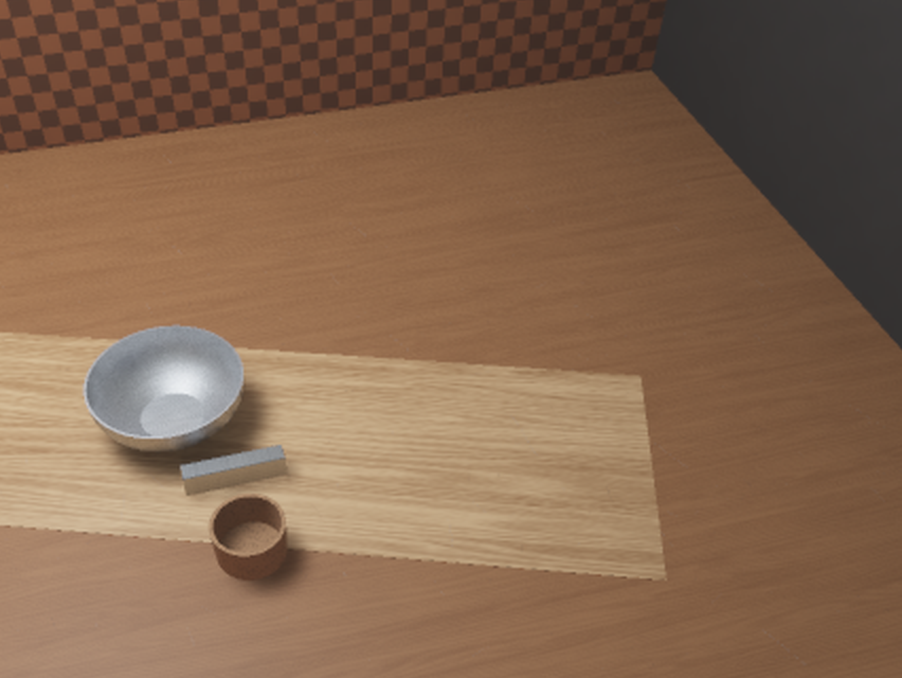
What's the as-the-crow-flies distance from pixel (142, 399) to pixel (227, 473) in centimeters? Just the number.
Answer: 14
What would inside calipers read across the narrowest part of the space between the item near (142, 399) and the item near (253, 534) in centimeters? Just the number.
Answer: 7
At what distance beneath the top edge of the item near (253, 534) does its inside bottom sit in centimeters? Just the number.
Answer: 3
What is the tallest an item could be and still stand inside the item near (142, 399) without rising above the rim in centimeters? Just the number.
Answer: 5
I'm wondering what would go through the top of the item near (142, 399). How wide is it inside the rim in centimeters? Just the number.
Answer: 14
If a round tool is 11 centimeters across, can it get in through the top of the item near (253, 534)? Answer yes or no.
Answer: No
